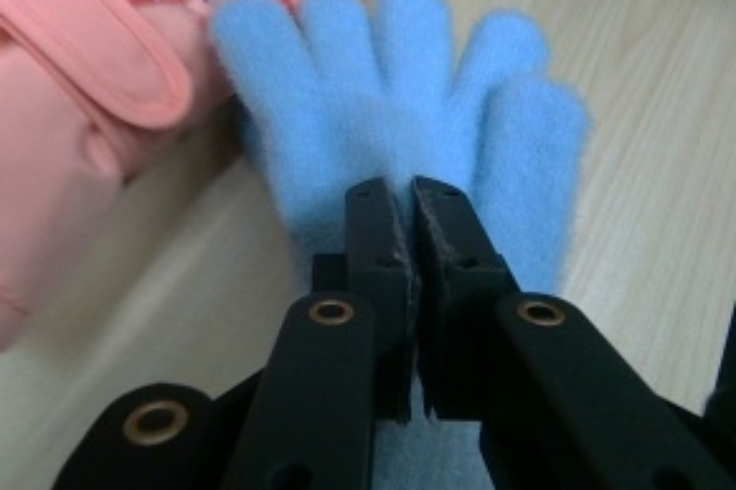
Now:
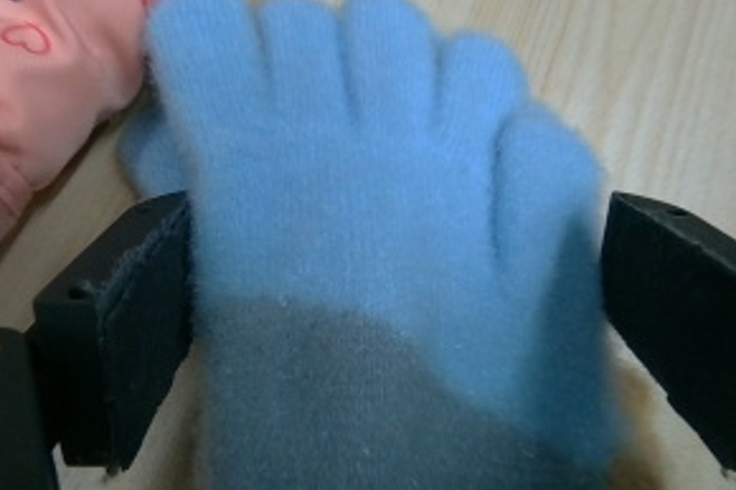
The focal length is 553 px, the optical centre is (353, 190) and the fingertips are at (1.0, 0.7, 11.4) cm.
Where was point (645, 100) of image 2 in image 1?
[601, 160]
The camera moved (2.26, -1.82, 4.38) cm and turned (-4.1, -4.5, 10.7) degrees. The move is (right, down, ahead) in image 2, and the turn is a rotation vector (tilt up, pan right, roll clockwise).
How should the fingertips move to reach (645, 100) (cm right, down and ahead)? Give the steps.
In image 1: (601, 160)
Lens distortion: small
With the camera's turn undone = (601, 160) rotated by (4.1, 4.5, -10.7) degrees = (643, 66)
Parallax in y = 66 - 100 = -34 px
Pixels from centre = 66 - 190 = -124 px
Depth = (focal length * move down - pixels from centre * move ahead) / parallax = (553 * (-1.82) - (-124) * 4.38) / (-34) = (-1006.46 - (-543.12)) / (-34) = -463.34 / (-34) = 13.6 cm
Right of the camera = (x - centre x) * depth / focal length = (645 - 353) * 13.6 / 553 = 7.2 cm
Down from the camera = (y - centre y) * depth / focal length = (100 - 190) * 13.6 / 553 = -2.2 cm
Offset = (right, down, depth) - fingertips = (7.2, -2.2, 13.6) - (1.0, 0.7, 11.4) = (6.2, -2.9, 2.2) cm
Would closing now pinch that exact spot? no
